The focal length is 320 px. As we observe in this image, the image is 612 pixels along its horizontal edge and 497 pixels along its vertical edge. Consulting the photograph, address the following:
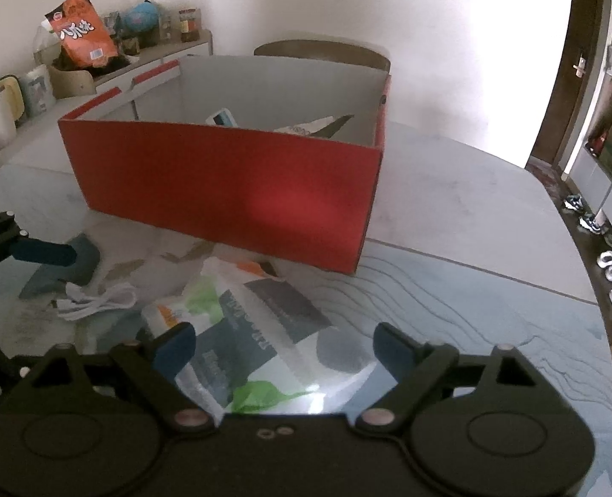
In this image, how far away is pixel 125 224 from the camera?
0.875ft

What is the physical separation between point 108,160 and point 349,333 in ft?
0.762

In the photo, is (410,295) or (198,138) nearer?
(198,138)

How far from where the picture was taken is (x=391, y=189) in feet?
1.084

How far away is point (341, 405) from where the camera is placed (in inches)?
6.50

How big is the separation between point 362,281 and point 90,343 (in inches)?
8.19

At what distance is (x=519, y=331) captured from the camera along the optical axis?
0.210 m

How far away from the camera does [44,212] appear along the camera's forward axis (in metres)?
0.274

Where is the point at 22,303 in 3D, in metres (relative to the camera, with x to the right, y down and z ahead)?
(-0.245, 0.047, 0.189)

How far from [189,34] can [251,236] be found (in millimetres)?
1124

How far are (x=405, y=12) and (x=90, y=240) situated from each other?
3.488 feet

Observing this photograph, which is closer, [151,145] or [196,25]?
[151,145]

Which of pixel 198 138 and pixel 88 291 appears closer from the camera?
pixel 198 138

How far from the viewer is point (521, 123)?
2.900 ft

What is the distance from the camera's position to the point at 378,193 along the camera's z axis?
12.70 inches

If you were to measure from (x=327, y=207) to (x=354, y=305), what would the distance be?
73 millimetres

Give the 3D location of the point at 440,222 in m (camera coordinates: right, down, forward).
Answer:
(0.135, -0.026, 0.298)

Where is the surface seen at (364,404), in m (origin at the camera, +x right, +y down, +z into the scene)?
(0.036, 0.093, 0.170)

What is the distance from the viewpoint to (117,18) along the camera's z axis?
0.810 meters

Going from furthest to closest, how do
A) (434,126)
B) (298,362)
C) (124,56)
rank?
(434,126)
(124,56)
(298,362)

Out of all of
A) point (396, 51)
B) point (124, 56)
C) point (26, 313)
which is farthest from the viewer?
point (396, 51)

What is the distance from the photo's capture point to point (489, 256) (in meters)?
0.268

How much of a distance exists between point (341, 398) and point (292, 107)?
0.328 metres
